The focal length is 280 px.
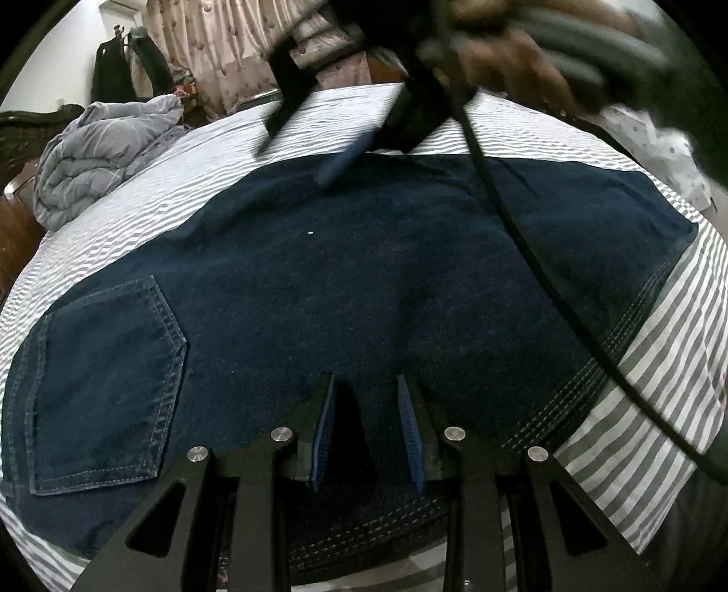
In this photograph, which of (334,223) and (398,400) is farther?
(334,223)

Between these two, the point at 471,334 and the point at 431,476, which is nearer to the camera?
the point at 431,476

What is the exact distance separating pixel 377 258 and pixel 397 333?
5.4cm

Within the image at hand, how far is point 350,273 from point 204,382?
10.1 cm

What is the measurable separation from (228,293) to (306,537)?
14.0cm

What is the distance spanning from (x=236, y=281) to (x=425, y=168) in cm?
17.8

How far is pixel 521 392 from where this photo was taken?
0.108 metres

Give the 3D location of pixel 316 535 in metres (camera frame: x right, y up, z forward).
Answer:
(-0.018, -0.085, 0.079)

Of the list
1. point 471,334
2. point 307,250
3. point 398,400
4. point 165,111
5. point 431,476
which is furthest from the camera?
point 165,111

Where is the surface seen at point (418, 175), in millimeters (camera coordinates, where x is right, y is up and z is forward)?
(46, 112, 216)

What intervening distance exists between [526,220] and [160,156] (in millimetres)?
1002

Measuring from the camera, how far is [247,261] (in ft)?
0.568

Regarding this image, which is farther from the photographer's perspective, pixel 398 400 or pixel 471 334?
pixel 471 334

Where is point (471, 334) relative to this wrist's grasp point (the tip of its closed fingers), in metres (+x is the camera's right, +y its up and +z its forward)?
(0.053, 0.022, 0.000)

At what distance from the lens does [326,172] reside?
0.197 metres

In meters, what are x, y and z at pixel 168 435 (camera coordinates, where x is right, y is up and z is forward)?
(-0.098, -0.064, 0.105)

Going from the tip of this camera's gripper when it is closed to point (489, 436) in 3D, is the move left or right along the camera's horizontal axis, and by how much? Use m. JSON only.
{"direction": "right", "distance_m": 0.051}

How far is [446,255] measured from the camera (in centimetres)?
16.6

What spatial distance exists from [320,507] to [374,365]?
6.7 centimetres

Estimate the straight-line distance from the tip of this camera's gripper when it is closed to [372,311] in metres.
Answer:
0.036

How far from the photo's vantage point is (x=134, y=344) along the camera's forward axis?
13.8cm

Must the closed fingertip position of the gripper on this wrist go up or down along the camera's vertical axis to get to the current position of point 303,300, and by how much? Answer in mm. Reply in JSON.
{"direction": "up", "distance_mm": 39}

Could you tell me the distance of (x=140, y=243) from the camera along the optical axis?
0.239 meters

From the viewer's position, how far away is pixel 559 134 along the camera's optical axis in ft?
1.438

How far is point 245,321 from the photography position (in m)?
0.146

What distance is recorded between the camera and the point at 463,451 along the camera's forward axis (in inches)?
2.69

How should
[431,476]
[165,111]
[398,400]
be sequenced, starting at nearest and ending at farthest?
[431,476], [398,400], [165,111]
